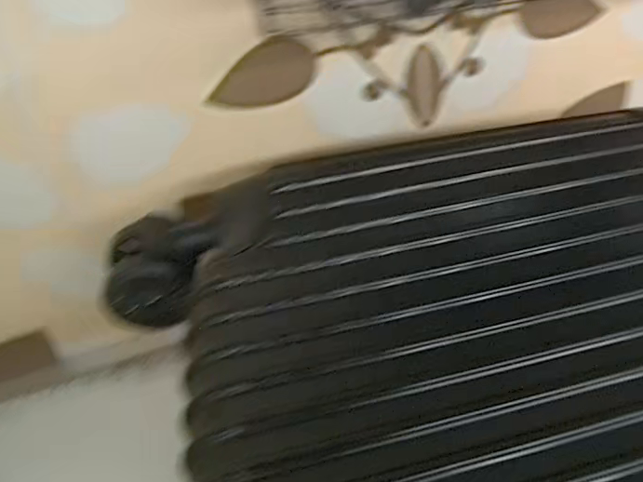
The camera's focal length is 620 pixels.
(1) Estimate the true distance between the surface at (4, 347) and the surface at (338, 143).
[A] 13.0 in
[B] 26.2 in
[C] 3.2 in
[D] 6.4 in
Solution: A
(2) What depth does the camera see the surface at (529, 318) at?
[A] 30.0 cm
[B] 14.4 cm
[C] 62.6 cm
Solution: A
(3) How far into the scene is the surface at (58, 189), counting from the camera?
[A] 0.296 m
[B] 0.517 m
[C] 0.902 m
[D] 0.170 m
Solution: B
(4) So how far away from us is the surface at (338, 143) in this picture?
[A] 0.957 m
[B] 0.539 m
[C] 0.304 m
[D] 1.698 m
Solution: B
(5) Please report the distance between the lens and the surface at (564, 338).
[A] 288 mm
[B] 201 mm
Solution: A
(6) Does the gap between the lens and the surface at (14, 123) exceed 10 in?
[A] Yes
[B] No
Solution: A
